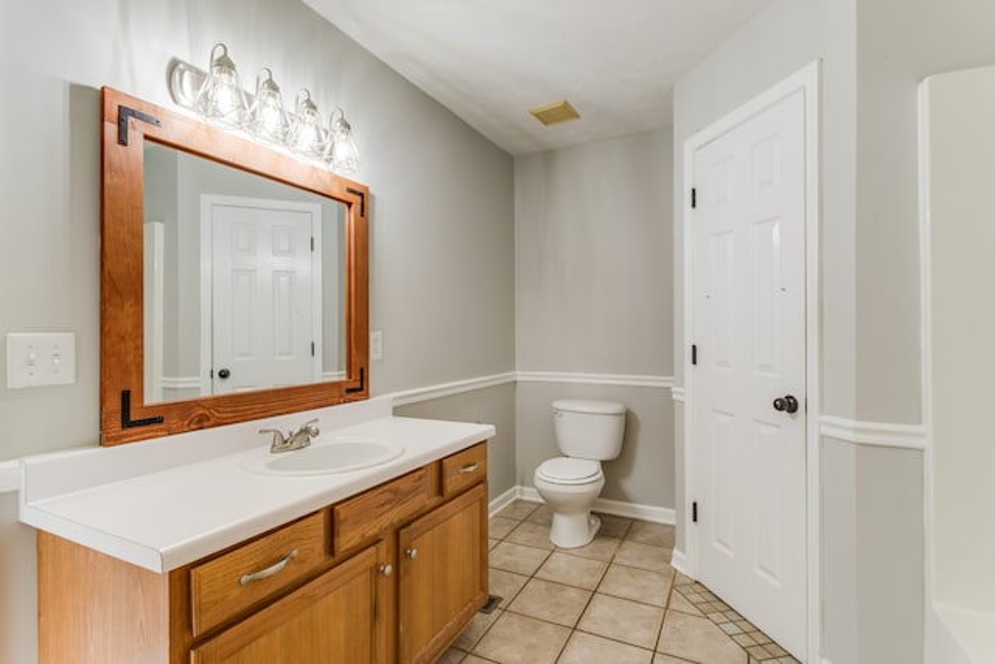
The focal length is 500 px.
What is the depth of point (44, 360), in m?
1.14
